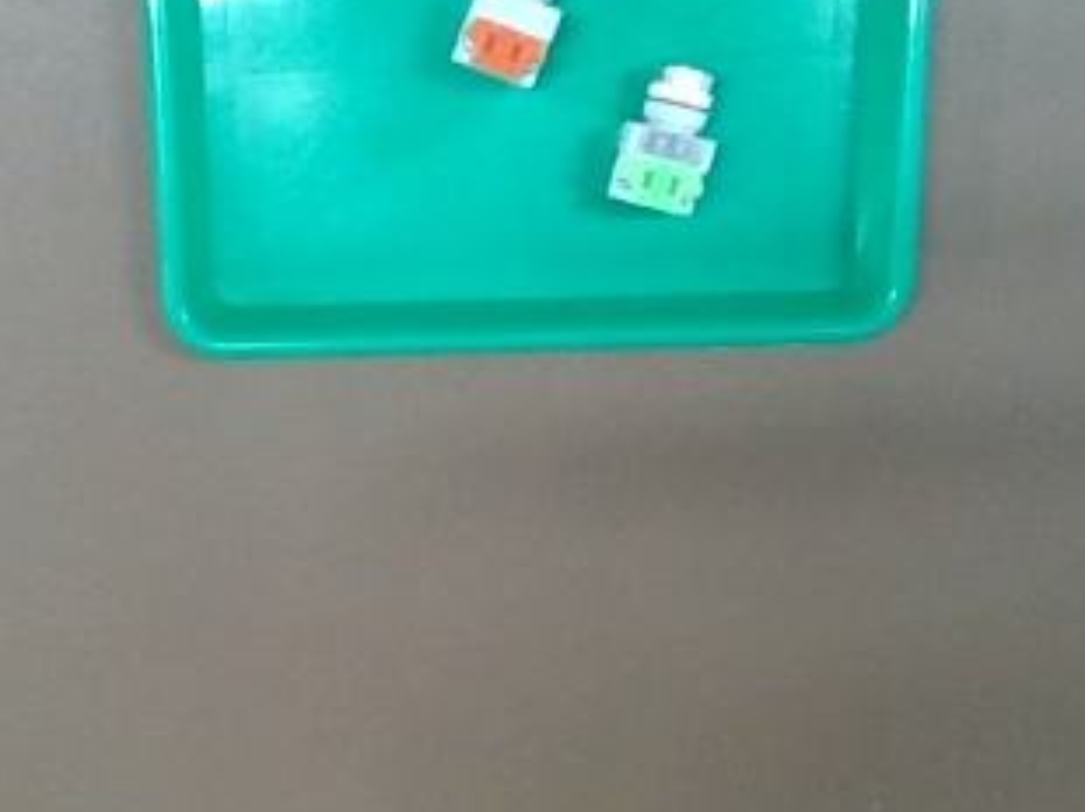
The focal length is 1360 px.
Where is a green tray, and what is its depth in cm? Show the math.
Pixel: (362, 197)
Edges: (151, 62), (924, 38)
Span in the image = √((924 − 151)² + (62 − 38)²) = 773 px
Actual span ≈ 33.3 cm
Depth = focal length × actual span / span in the image = 1360 × 33.3 / 773 = 58.6 cm
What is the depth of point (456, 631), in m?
0.675
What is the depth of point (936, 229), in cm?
62.3
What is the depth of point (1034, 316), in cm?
63.2
